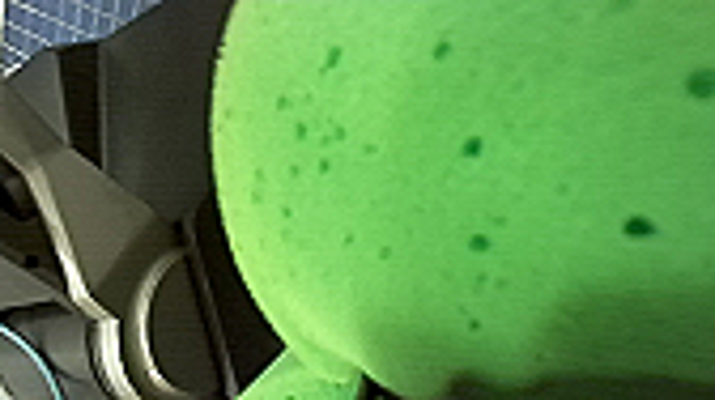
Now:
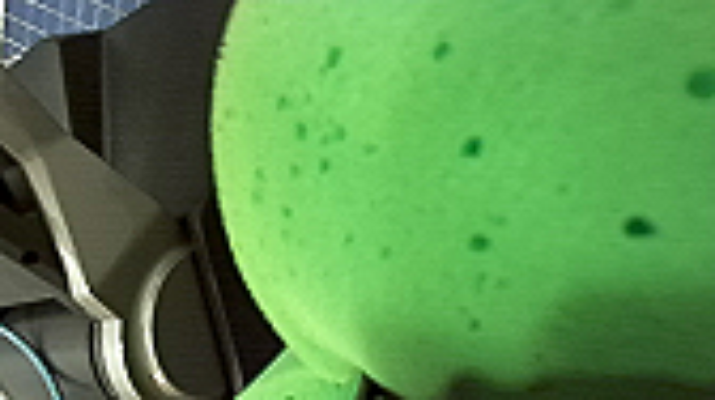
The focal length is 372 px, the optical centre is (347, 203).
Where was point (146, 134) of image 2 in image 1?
[143, 140]
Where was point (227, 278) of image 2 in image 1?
[218, 280]
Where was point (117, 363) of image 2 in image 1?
[113, 360]
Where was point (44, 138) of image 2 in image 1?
[44, 148]
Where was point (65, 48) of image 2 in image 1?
[64, 58]
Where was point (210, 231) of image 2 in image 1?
[201, 235]
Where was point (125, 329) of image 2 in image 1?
[121, 329]
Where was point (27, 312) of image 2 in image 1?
[29, 313]
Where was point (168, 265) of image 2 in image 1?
[163, 266]
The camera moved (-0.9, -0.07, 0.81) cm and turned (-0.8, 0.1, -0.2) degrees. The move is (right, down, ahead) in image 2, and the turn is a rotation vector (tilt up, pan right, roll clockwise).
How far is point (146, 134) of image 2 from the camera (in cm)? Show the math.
Same point in image 1: (143, 140)
Lens distortion: small
With the camera's turn undone = (143, 140) rotated by (0.8, -0.1, 0.2) degrees = (142, 134)
Disparity in x = 142 - 146 = -4 px, too small to triangulate
Depth by eye ≈ 35.8 cm
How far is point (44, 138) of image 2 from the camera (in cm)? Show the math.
Same point in image 1: (44, 148)
Lens distortion: small
With the camera's turn undone = (44, 148) rotated by (0.8, -0.1, 0.2) degrees = (42, 142)
Disparity in y = 142 - 138 = 4 px, too small to triangulate
Depth by eye ≈ 20.9 cm
